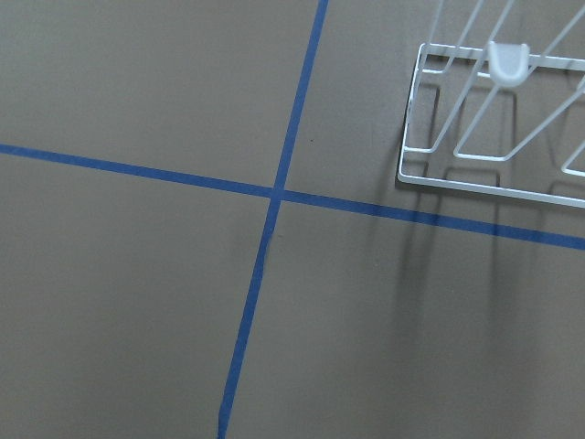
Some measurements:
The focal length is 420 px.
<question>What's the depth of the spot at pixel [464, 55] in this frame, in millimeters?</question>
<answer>Roughly 389 mm.</answer>
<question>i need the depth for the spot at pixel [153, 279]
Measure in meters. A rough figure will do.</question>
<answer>Roughly 0.38 m.</answer>
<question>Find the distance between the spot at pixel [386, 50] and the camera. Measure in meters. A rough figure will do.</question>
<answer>Roughly 0.41 m.</answer>
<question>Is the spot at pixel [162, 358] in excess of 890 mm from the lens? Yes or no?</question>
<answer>No.</answer>
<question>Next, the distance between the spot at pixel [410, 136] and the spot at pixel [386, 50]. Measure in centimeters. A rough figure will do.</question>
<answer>Roughly 9 cm.</answer>
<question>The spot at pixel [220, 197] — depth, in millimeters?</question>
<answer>Roughly 395 mm.</answer>
